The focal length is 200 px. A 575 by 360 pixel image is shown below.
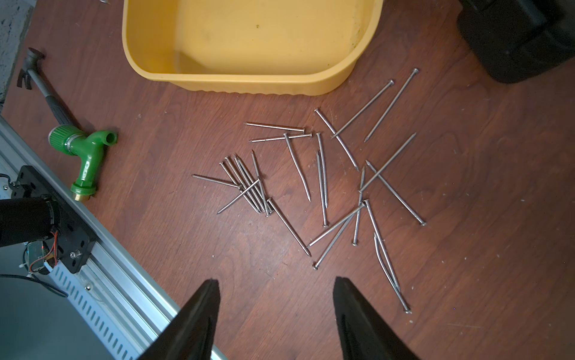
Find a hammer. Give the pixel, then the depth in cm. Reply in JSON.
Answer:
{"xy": [40, 84], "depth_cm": 32.6}

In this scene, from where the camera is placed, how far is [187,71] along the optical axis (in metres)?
0.252

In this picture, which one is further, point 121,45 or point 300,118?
point 121,45

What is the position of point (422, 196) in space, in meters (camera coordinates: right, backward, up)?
(0.135, -0.188, -0.017)

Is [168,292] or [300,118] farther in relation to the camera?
[168,292]

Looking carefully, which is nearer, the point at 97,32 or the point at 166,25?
the point at 166,25

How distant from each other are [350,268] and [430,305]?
0.074 metres

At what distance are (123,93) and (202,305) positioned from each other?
1.075 feet

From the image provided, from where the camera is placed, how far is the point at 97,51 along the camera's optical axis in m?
0.302

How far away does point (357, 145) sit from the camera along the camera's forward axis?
203 millimetres

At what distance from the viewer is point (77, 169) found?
317mm

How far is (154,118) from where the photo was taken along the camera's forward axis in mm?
275

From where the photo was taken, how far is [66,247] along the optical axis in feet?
1.015

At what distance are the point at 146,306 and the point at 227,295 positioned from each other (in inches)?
5.16

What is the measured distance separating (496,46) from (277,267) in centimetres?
25.8

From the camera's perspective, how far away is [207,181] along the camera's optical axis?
25.2 cm

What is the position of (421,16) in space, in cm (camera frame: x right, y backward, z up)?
(13.3, -18.6, 13.8)

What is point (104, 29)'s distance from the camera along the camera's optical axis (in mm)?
297
